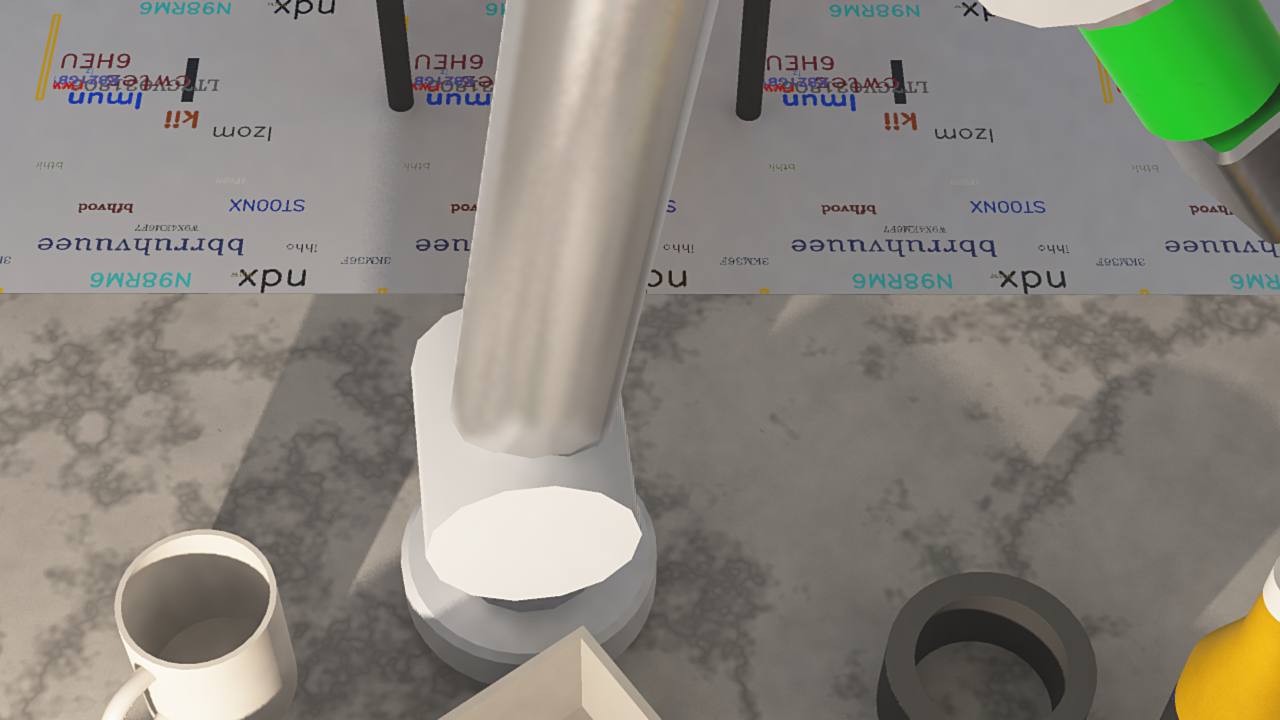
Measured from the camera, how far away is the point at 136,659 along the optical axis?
39.75 inches

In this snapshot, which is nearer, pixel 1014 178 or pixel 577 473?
pixel 577 473

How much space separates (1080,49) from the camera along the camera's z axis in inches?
93.86

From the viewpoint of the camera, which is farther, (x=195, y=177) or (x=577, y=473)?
(x=195, y=177)

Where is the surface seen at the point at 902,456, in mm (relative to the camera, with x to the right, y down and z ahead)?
(145, 53, 1176)

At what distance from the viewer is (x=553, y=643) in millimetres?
1065

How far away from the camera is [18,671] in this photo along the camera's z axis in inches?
42.95

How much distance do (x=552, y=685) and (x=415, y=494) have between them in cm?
16.6

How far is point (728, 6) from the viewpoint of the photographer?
95.14 inches

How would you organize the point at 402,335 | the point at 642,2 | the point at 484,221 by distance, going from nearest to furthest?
1. the point at 642,2
2. the point at 484,221
3. the point at 402,335

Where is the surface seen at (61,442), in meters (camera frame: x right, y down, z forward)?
(-0.320, 0.046, 1.174)

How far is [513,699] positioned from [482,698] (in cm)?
2.4

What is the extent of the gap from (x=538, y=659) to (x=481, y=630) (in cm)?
6.3

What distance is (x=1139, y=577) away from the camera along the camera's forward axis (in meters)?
1.13

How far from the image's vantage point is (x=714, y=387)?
1.20 meters

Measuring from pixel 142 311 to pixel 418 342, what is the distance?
0.27 m

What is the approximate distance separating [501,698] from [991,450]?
329 millimetres

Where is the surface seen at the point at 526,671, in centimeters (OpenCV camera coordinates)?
(-5.4, 14.8, 101.1)

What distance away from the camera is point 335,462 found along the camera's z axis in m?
1.17

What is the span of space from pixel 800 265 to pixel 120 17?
82.9cm

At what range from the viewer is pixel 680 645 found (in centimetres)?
110.5

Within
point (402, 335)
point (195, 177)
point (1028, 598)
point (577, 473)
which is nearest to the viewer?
point (577, 473)

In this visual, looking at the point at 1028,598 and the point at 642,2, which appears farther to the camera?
the point at 1028,598
